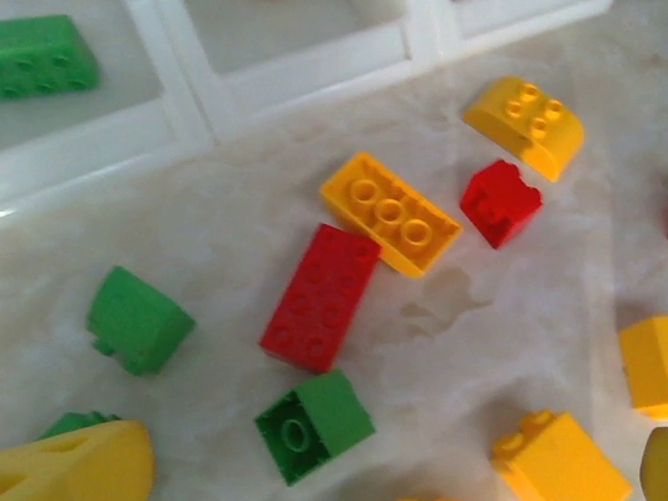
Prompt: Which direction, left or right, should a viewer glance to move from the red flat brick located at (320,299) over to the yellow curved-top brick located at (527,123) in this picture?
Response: right

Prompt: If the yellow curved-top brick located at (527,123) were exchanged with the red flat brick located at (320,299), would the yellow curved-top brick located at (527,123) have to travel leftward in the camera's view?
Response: yes

